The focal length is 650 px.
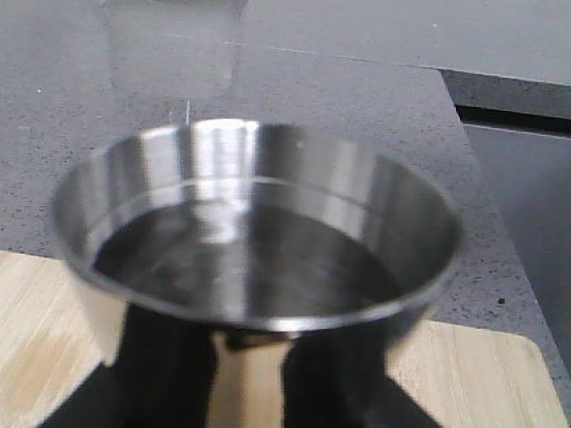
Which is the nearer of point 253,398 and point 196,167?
point 253,398

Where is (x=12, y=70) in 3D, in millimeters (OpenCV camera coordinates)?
(-250, -131, 577)

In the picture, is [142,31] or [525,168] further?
[525,168]

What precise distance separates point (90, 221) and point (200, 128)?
2.7 cm

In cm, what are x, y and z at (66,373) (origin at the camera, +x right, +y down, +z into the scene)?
(-8.8, 6.4, 26.2)

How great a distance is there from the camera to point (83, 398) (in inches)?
3.28

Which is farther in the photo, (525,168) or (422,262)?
(525,168)

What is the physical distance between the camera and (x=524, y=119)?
0.769 metres

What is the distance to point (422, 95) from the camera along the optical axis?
2.126ft

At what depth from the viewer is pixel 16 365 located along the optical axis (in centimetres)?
26.2

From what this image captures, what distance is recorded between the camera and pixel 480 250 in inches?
16.50

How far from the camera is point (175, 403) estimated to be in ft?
0.251

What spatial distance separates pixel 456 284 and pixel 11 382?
0.799 feet

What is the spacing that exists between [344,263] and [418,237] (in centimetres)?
1.7

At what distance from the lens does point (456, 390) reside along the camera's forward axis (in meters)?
0.287

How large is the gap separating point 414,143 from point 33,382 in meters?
0.377

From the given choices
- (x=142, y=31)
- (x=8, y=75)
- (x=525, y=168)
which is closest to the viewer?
(x=8, y=75)

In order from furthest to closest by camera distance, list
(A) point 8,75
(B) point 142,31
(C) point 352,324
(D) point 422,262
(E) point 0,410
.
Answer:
(B) point 142,31, (A) point 8,75, (E) point 0,410, (D) point 422,262, (C) point 352,324

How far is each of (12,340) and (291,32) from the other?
594 millimetres

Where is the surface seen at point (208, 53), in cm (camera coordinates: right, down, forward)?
(-8.2, -17.1, 68.3)

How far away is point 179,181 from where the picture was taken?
11.0 cm

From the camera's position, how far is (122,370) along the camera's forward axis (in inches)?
3.11
